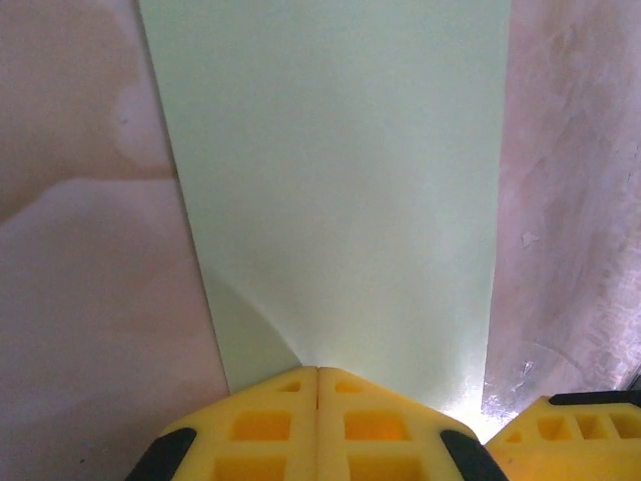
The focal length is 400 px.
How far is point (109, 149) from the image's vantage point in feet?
0.18

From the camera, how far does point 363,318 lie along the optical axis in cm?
10.1

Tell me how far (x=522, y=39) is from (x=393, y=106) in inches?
2.32

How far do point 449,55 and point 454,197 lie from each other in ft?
0.12

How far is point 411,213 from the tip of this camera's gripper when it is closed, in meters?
0.05

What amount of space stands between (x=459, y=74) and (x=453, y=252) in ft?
0.16

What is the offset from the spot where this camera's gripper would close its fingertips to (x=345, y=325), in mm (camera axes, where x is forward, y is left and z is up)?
(3, -7, 14)

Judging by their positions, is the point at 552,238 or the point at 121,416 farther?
the point at 552,238

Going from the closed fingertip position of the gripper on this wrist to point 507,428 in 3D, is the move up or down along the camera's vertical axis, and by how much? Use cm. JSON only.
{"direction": "down", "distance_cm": 3.6}

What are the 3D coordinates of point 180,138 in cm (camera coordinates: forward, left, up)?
(6.2, 2.1, 1.7)

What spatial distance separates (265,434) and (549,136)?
0.454 ft

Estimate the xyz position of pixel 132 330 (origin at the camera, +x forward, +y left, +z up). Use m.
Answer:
(0.065, 0.030, -0.014)

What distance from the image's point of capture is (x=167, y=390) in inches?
2.80

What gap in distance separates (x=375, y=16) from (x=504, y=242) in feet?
0.31

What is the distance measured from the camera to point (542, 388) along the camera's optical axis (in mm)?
208

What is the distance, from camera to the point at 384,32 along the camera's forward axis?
0.08m

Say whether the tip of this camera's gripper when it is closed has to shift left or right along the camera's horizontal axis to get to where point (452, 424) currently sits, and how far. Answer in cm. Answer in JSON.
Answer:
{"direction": "right", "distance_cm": 2.2}

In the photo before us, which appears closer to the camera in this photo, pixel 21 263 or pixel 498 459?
pixel 21 263

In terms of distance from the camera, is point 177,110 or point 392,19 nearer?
point 177,110

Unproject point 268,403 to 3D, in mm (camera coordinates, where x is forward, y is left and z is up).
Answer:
(73, 8, -29)

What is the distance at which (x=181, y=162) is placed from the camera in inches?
2.48

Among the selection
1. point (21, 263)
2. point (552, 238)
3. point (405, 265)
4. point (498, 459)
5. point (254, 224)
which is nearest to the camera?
point (21, 263)

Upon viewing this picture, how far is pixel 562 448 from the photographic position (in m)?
0.14

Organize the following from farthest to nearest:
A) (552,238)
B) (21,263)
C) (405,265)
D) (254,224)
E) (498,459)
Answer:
(552,238), (498,459), (405,265), (254,224), (21,263)

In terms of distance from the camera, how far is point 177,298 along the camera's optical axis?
68 mm

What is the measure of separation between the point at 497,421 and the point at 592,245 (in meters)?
0.10

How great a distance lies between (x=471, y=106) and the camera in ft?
0.35
